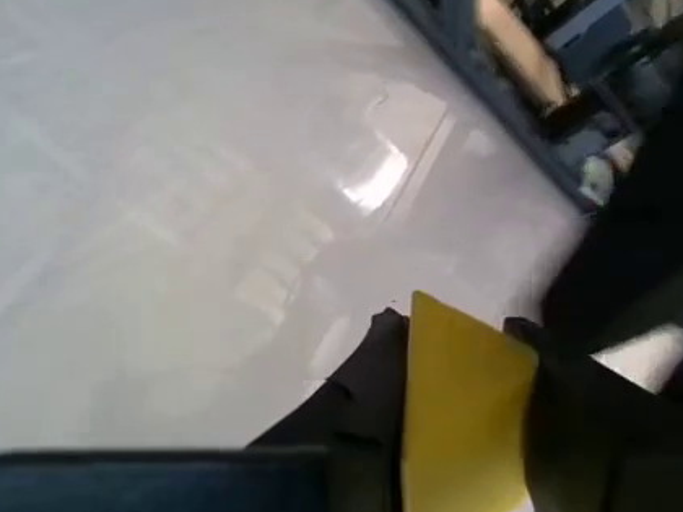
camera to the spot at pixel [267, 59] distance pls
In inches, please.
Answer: 13.1 in.
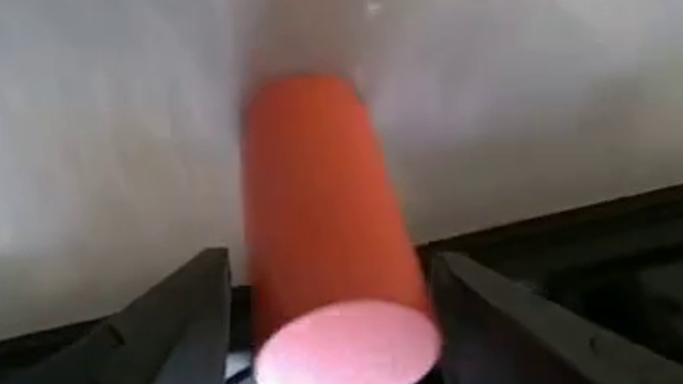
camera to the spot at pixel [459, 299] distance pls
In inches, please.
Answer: 3.9 in.
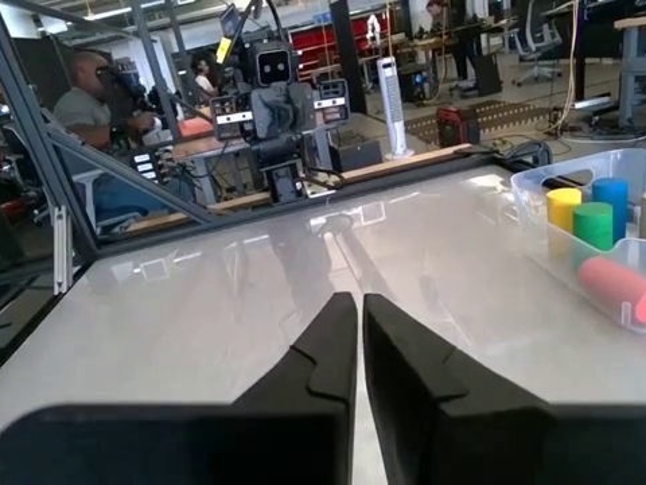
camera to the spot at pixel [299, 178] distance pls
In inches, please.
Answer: 28.9 in.
